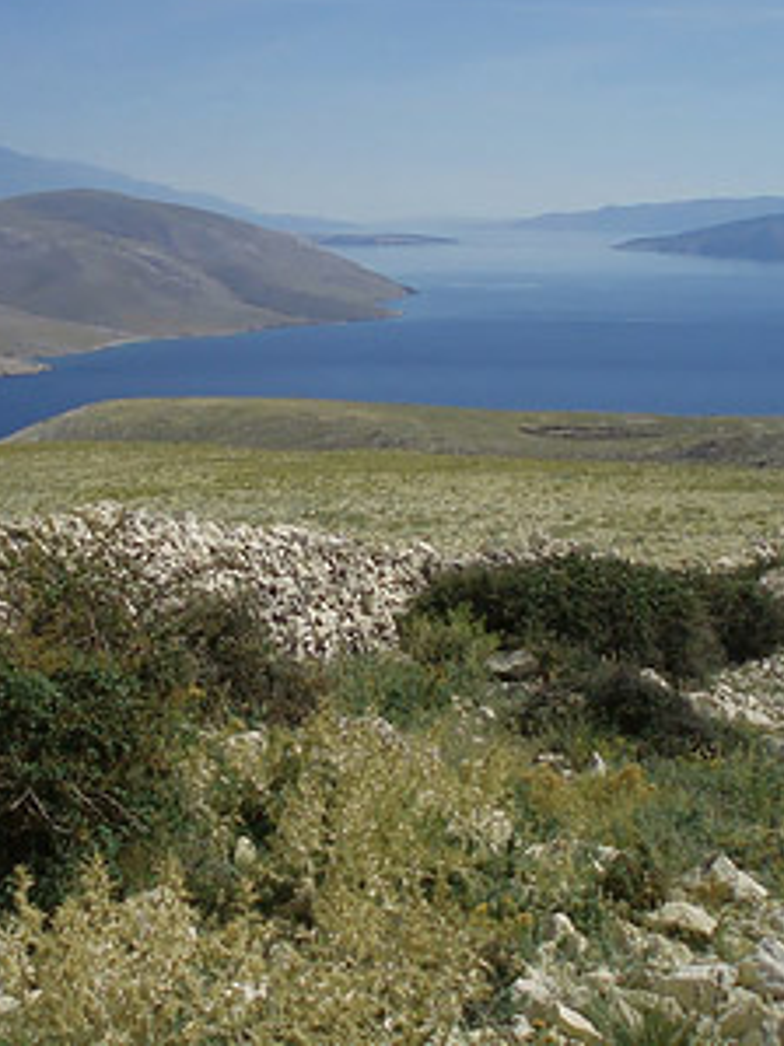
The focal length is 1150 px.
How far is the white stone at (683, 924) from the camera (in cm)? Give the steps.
Edges: (650, 914), (715, 935)
Actual span ~ 35.8 cm
Span in pixels = sqrt((715 - 650)**2 + (935 - 914)**2) = 68 px
Depth = focal length * actual span / span in pixels = 1150 * 35.8 / 68 = 605.4 cm
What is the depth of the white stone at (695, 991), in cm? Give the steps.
Edges: (655, 987), (733, 987)
Actual span ~ 34.9 cm
Span in pixels = 733 - 655 = 78 px
Depth = focal length * actual span / span in pixels = 1150 * 34.9 / 78 = 514.6 cm
